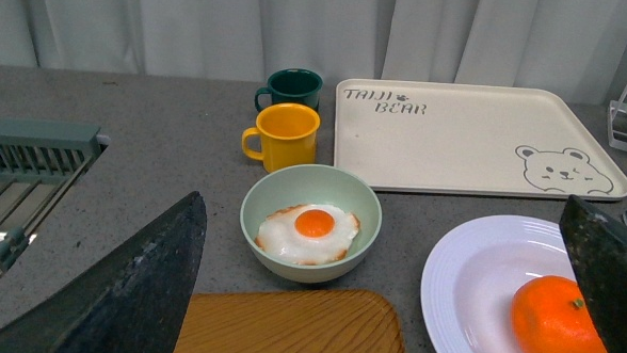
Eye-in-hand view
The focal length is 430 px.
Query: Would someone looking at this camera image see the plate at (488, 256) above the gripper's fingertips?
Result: No.
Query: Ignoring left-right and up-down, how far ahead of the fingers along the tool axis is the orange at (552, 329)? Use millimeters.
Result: 123 mm ahead.
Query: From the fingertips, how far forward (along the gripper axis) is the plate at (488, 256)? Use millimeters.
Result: It's 221 mm.
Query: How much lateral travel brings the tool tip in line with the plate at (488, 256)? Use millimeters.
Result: My estimate is 136 mm to the right.
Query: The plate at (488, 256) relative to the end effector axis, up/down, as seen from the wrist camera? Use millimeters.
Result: Roughly 250 mm down.
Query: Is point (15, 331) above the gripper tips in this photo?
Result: No.
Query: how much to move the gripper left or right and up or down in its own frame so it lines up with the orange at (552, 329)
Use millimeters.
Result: It's 151 mm to the right and 225 mm down in the gripper's frame.
